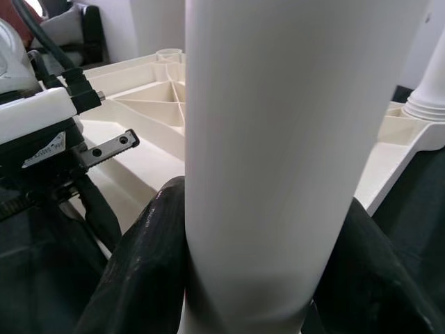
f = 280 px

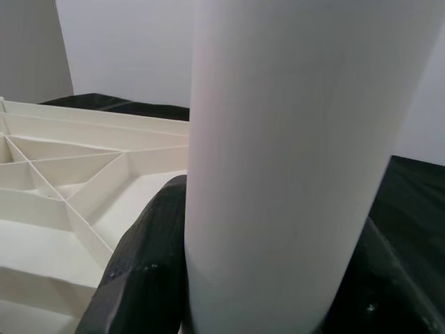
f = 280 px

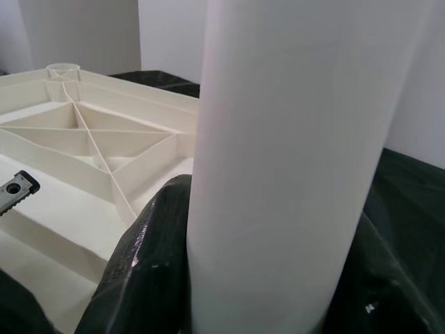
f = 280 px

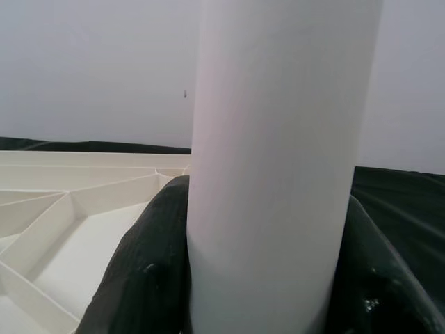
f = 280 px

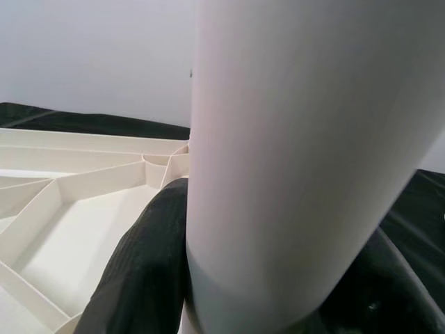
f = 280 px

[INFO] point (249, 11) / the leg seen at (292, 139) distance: 2.3 cm.
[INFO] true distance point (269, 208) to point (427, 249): 39.7 cm.
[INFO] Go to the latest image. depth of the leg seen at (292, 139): 5.2 cm.
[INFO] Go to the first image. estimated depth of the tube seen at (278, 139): 5.3 cm.
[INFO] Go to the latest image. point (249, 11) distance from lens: 4.6 cm.
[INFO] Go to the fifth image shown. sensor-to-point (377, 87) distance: 4.7 cm.
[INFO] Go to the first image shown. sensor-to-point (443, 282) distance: 20.4 cm.
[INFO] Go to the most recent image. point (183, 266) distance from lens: 6.1 cm.
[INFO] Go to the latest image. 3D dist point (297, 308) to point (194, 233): 2.7 cm.
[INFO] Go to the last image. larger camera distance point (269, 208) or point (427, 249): Point (427, 249).
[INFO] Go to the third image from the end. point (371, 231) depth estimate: 6.1 cm.
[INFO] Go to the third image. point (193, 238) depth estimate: 5.8 cm.
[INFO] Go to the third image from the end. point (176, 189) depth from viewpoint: 6.9 cm.
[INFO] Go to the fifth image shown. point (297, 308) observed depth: 5.9 cm.
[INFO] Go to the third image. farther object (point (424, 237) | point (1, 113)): Point (1, 113).
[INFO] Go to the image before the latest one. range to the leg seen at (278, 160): 5.3 cm.
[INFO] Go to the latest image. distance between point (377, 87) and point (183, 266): 5.1 cm.
